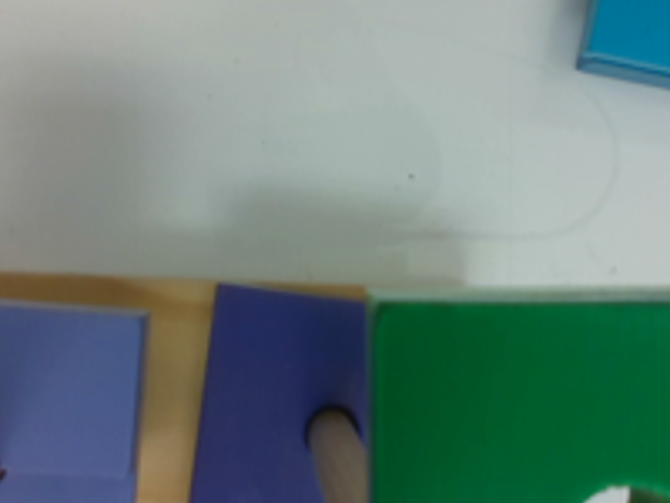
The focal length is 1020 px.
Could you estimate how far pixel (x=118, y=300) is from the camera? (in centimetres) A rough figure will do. 32 cm
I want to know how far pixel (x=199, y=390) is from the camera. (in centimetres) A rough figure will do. 31 cm
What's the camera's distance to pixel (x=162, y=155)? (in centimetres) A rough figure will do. 33 cm
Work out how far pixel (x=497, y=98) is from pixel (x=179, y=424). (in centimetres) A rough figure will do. 15 cm
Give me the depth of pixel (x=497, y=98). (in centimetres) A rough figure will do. 34 cm
